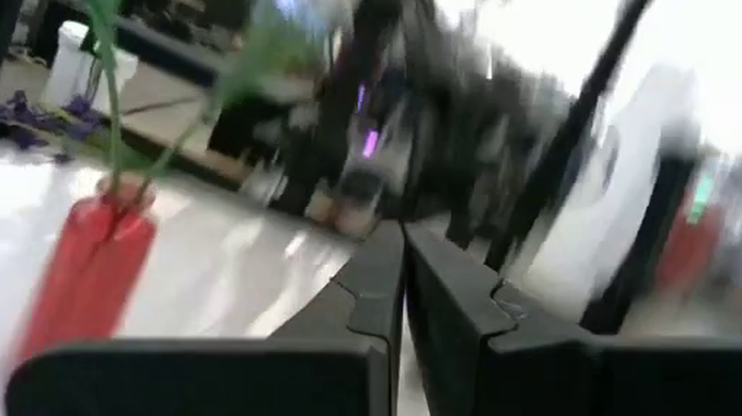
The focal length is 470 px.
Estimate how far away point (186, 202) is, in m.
0.667
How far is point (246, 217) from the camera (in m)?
0.720
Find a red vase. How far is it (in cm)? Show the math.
Location: (98, 261)
Endpoints: (51, 259), (131, 292)
Span in pixels = sqrt((131 - 51)^2 + (292 - 259)^2) = 87 px
Real span: about 5.3 cm
Depth = focal length * real span / span in pixels = 470 * 5.3 / 87 = 28.6 cm
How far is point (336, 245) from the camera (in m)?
0.784
